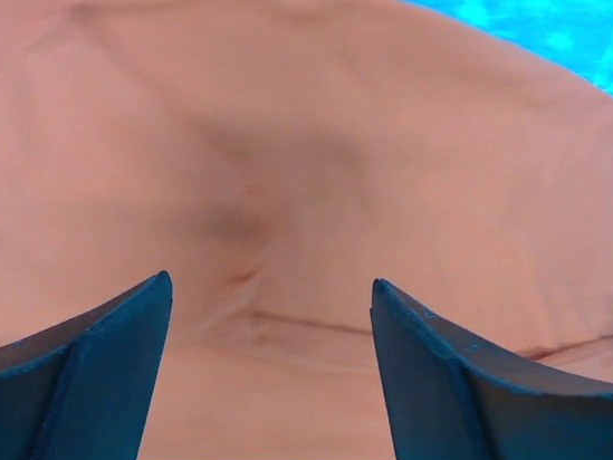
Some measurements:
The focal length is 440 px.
**Question:** Given the spot at (568, 140) and the spot at (209, 379), return the one closer to the camera.
Options: the spot at (209, 379) | the spot at (568, 140)
**Answer:** the spot at (209, 379)

**Question:** Given the spot at (347, 452) and the spot at (247, 105), return the one closer to the camera.
Options: the spot at (247, 105) | the spot at (347, 452)
**Answer:** the spot at (247, 105)

**Question:** Given the spot at (585, 458) and the spot at (252, 325), return the one closer to the camera.
Options: the spot at (252, 325) | the spot at (585, 458)
**Answer:** the spot at (585, 458)

**Question:** Please determine how far apart the spot at (252, 325) and the spot at (568, 140) are.
Options: 0.269 metres | 0.157 metres
**Answer:** 0.269 metres

**Question:** Estimate the camera's range to the spot at (388, 278).
Options: 0.479 metres | 0.298 metres | 1.236 metres | 0.769 metres
**Answer:** 0.298 metres

**Question:** How far apart, point to point, are the spot at (247, 105) and the spot at (585, 458)?
Options: 0.138 metres | 0.218 metres | 0.055 metres | 0.087 metres
**Answer:** 0.218 metres

**Question:** distance from the spot at (388, 278) to the spot at (347, 452)?
Options: 0.136 metres | 0.245 metres
**Answer:** 0.136 metres

